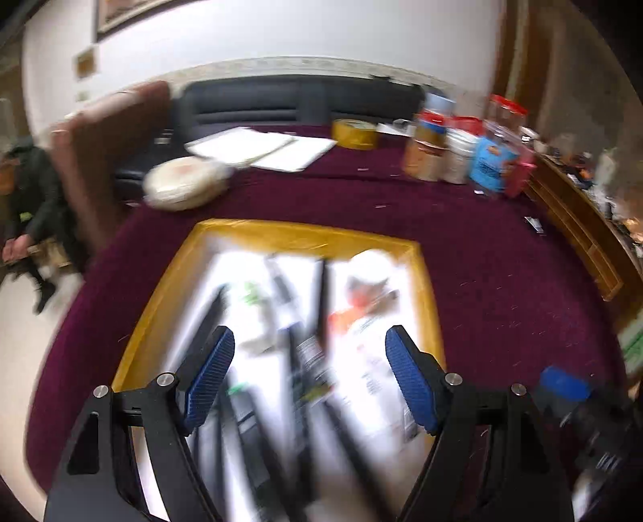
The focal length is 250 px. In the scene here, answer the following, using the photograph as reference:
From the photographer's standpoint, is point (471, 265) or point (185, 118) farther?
point (185, 118)

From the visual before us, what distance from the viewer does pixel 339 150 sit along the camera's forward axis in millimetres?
509

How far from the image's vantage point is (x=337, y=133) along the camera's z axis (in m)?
0.527

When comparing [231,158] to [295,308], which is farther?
[231,158]

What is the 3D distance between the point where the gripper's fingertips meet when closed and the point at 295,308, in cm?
9.6

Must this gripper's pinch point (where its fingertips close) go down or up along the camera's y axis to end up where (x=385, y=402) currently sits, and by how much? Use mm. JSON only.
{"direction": "down", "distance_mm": 61}

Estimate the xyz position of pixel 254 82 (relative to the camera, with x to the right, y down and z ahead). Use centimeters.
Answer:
(-32.3, -108.1, 115.4)

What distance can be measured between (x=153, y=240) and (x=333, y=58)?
1.599 meters

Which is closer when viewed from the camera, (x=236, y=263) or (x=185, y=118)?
(x=236, y=263)

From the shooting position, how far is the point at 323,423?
15.5 cm

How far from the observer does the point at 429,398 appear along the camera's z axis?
0.215 feet

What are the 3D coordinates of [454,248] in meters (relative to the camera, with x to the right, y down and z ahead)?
(0.205, -0.024, 0.308)

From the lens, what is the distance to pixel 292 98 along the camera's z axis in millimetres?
1191

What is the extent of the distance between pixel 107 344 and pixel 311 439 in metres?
0.209

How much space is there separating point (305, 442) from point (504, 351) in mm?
228

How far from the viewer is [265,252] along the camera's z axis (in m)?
0.268

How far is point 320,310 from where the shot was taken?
0.218 m

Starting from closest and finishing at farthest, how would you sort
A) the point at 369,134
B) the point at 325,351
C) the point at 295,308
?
the point at 325,351 < the point at 295,308 < the point at 369,134

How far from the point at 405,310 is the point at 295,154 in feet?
1.252

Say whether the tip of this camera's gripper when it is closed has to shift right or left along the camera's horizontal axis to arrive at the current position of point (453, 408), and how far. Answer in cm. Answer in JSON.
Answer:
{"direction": "right", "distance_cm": 4.4}

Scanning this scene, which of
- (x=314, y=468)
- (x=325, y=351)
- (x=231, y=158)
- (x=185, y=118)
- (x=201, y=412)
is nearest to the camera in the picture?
(x=201, y=412)

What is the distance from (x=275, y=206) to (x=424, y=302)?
9.43 inches

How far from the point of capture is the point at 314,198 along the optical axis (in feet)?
1.190

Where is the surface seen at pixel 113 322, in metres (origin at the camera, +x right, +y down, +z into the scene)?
(-0.204, 0.060, 0.195)

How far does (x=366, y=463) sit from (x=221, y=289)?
0.198m

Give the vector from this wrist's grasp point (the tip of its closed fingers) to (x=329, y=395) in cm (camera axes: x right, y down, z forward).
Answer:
(1.5, 6.3, 3.7)

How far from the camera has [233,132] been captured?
542mm
